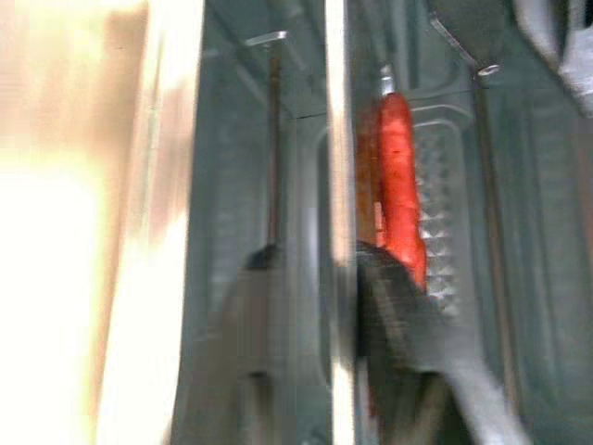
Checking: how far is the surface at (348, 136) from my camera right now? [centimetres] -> Roughly 9.0 centimetres.
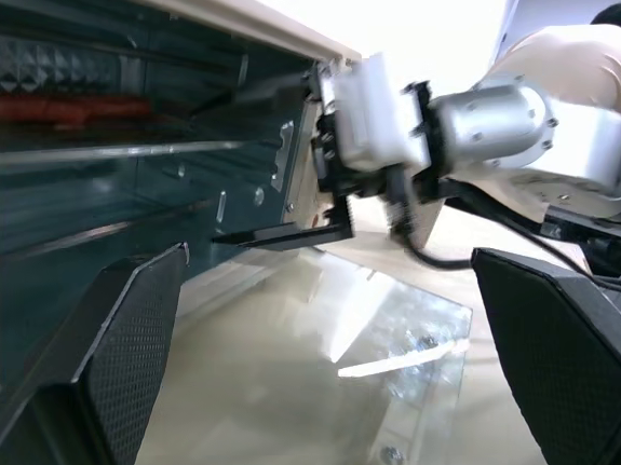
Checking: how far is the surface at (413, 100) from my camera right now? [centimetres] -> Roughly 20.6 centimetres.
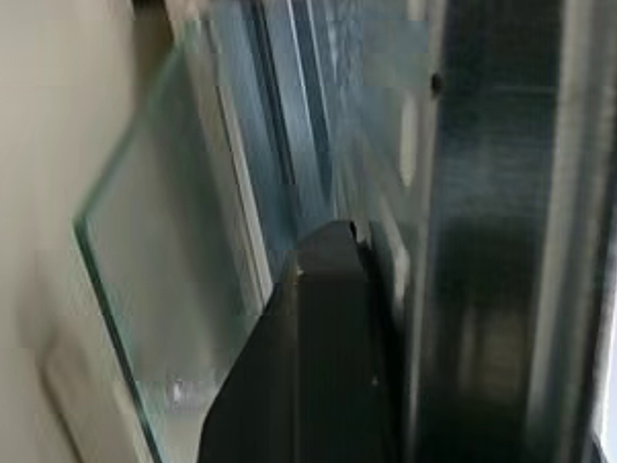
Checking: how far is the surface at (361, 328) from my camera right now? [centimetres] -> Roughly 6.9 centimetres.
